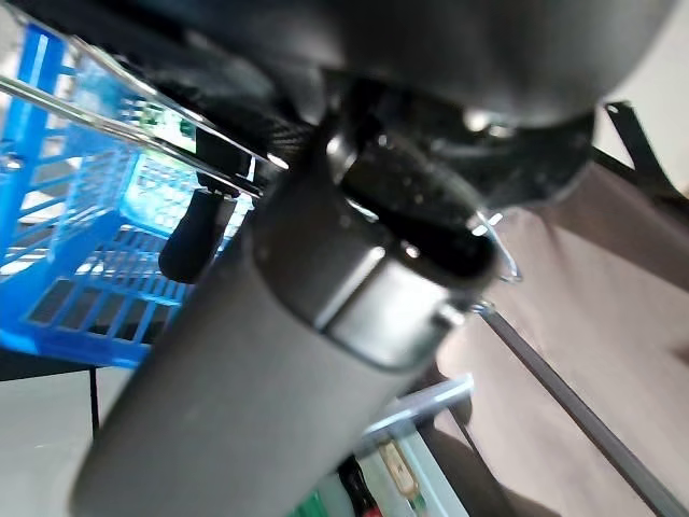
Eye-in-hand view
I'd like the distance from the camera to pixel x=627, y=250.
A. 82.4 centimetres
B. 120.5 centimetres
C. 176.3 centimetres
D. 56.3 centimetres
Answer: A.
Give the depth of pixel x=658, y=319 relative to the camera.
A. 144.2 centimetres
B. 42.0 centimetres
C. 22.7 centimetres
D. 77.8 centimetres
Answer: D.
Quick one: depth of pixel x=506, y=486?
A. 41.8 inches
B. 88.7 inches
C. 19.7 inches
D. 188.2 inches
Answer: A.
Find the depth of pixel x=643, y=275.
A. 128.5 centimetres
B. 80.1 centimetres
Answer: B.
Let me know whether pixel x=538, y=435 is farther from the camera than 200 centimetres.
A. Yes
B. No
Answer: B.
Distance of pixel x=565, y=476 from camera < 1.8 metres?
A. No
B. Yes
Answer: B.
